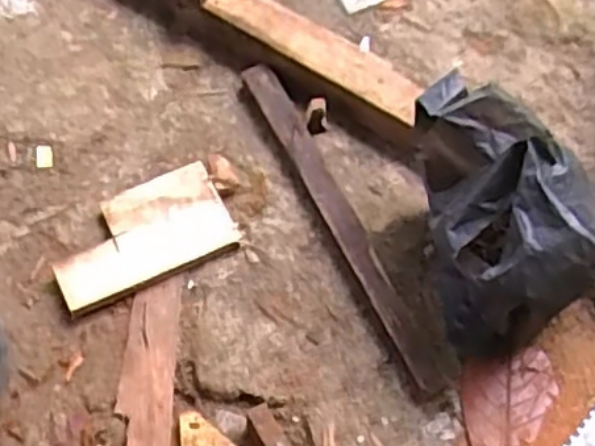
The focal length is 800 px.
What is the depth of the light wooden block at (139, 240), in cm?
78.0
